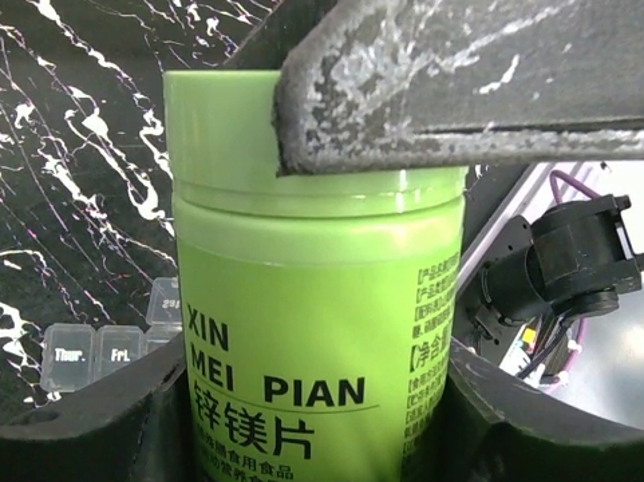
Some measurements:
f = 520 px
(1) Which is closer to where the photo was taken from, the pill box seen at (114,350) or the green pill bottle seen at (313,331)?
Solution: the green pill bottle
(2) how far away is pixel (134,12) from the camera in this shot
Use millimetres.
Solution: approximately 449 millimetres
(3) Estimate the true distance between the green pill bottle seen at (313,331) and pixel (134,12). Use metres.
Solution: approximately 0.457 metres
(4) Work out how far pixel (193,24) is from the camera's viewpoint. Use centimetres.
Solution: approximately 47.2 centimetres
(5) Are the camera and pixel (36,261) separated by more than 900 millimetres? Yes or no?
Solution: no
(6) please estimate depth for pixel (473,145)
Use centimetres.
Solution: approximately 6.1 centimetres
